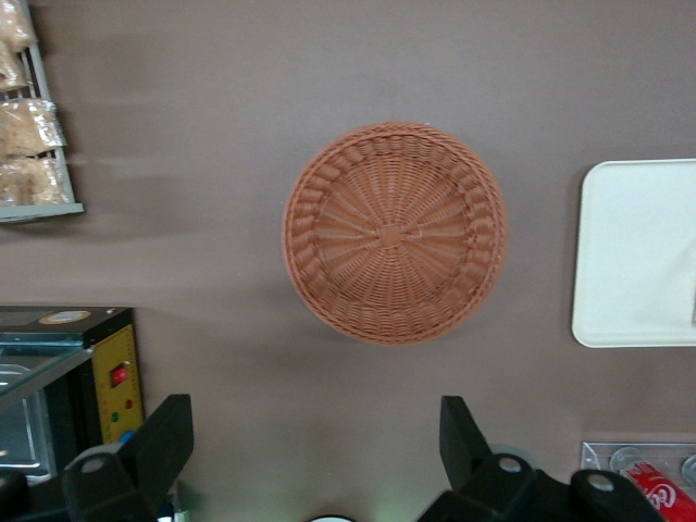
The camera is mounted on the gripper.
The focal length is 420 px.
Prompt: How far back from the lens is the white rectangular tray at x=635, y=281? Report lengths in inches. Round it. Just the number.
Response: 24

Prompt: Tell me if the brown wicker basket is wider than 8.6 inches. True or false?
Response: True.

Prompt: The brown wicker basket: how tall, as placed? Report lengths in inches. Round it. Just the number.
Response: 2

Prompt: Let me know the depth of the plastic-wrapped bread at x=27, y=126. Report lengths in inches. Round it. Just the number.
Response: 22

